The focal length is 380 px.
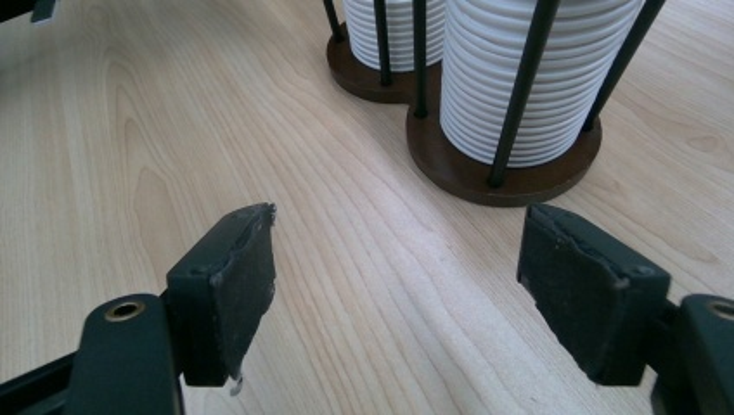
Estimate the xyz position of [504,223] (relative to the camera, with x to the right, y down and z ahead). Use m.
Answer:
(0.071, 0.009, 0.193)

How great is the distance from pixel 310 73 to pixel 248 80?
0.161 feet

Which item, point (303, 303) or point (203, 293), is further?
point (303, 303)

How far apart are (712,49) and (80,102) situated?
1.504 ft

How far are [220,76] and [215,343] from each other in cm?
27.6

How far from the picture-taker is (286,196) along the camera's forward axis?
0.727ft

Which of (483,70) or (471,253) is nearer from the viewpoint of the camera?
(483,70)

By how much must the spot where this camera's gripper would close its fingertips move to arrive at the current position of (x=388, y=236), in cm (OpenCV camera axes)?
(0.3, 0.9, 8.6)

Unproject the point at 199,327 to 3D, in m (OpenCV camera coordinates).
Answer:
(-0.029, 0.021, 0.066)

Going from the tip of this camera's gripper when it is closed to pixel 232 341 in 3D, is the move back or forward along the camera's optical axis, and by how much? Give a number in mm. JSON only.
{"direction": "back", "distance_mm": 41}

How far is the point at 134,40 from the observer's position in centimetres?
34.4

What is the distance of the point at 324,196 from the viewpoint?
218 mm

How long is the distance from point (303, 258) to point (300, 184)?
0.163 ft

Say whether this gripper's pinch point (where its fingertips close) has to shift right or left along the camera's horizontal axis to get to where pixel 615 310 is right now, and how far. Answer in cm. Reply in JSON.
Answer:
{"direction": "right", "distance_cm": 3.6}

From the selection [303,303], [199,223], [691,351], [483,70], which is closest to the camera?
[691,351]

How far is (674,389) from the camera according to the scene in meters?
0.061

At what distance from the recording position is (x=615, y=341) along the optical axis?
6.9 centimetres

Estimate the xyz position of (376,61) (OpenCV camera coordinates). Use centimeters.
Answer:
(0.7, -9.6, 24.7)

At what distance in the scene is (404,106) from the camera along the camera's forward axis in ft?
0.817

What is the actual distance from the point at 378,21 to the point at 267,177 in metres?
0.111

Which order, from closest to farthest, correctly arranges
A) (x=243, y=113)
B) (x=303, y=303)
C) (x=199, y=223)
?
(x=303, y=303) < (x=199, y=223) < (x=243, y=113)

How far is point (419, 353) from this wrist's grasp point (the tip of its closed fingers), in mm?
79

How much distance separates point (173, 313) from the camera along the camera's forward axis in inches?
2.61

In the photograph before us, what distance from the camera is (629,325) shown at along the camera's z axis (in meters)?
0.067

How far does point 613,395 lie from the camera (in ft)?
0.477

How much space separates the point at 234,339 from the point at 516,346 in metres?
0.130

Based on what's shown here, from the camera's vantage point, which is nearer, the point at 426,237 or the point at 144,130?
the point at 426,237
